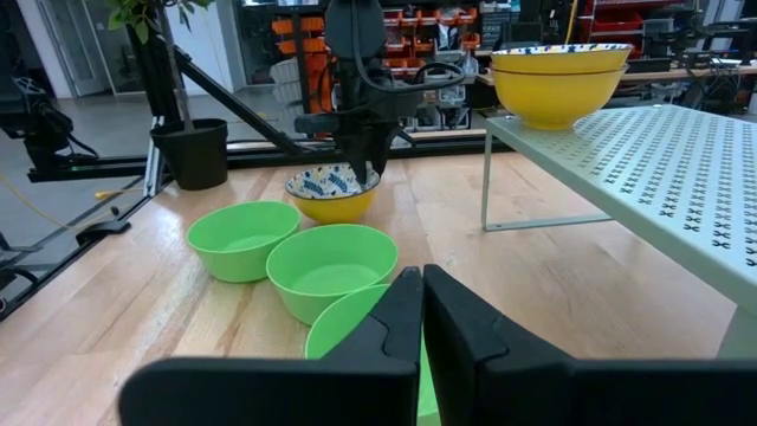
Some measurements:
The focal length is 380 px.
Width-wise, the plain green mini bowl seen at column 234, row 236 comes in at 99mm.
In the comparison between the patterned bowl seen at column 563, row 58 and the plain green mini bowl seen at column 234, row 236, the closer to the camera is the patterned bowl.
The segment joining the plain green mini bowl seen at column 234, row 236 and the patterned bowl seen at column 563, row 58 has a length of 391mm.
